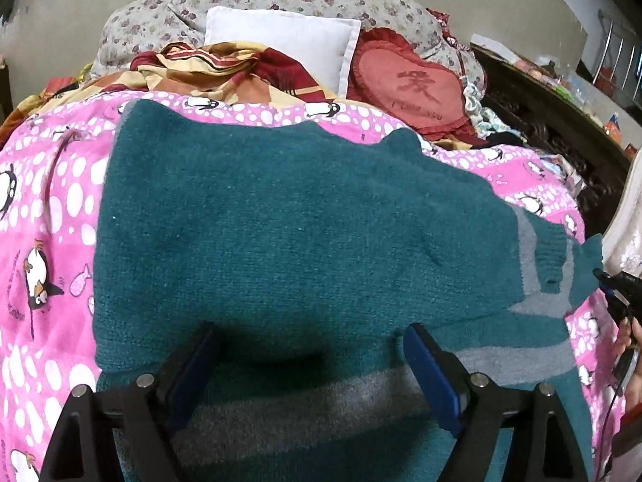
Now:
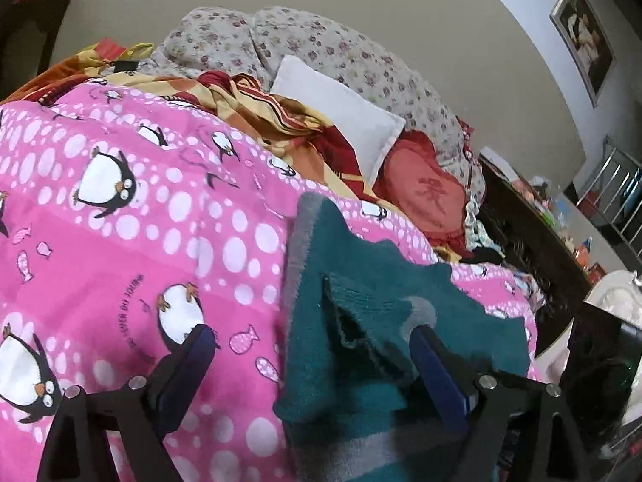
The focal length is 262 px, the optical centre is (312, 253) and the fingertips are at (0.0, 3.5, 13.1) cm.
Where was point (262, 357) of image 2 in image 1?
[92, 295]
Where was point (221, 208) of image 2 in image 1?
[67, 164]
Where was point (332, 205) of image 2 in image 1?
[152, 106]
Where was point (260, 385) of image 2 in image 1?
[88, 327]
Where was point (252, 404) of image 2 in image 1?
[78, 348]
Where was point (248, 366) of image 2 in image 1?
[82, 307]
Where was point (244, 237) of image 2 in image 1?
[81, 179]
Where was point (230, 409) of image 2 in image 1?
[55, 353]
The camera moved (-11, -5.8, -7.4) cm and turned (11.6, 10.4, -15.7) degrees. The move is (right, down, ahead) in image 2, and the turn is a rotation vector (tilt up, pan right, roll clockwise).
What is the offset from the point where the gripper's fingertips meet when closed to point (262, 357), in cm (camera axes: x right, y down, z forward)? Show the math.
In image 1: (92, 295)
Lens distortion: too large to triangulate
Depth by eye ≈ 15.0 cm
Right of the camera ≈ -3.1 cm
Down from the camera ≈ 6.4 cm
Offset = (right, down, depth) − fingertips = (-3.1, 6.4, 15.0) − (0.0, 3.5, 13.1) = (-3.1, 2.9, 1.9) cm
Would the fingertips close on that exact spot? no
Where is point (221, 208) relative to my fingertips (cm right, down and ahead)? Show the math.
In image 1: (67, 164)
Lens distortion: too large to triangulate
Depth by eye ≈ 17.1 cm
Right of the camera ≈ -6.3 cm
Down from the camera ≈ -3.1 cm
Offset = (right, down, depth) − fingertips = (-6.3, -3.1, 17.1) − (0.0, 3.5, 13.1) = (-6.3, -6.6, 4.0) cm
Would the fingertips close on that exact spot? no
